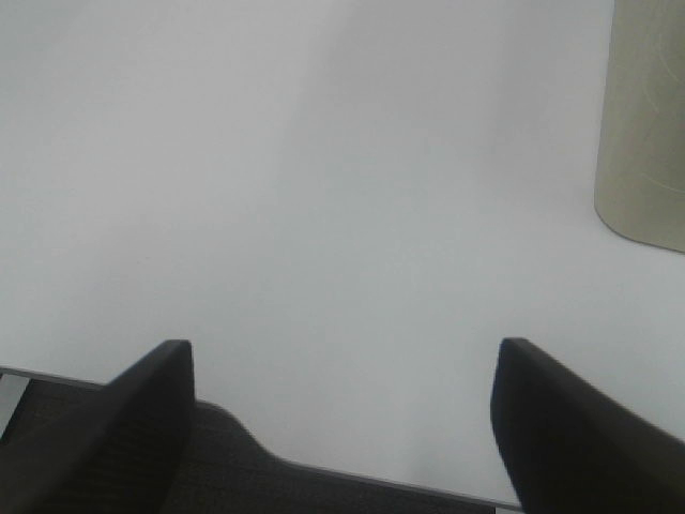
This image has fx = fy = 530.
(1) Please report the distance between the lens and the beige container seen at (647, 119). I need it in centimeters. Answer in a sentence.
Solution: Relative to the camera, the beige container seen at (647, 119) sits at a depth of 32.4 centimeters.
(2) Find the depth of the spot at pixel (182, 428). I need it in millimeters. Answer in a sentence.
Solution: The range from the camera to the spot at pixel (182, 428) is 110 millimeters.
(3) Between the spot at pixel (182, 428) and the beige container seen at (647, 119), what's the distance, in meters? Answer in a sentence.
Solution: A string stretched from the spot at pixel (182, 428) to the beige container seen at (647, 119) would measure 0.323 meters.
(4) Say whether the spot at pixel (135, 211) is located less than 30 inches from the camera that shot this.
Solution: yes
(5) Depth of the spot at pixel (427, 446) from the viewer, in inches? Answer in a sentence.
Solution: The distance between the lens and the spot at pixel (427, 446) is 12.8 inches.
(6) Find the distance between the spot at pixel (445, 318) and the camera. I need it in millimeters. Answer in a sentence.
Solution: The spot at pixel (445, 318) appears at a camera distance of 370 millimeters.
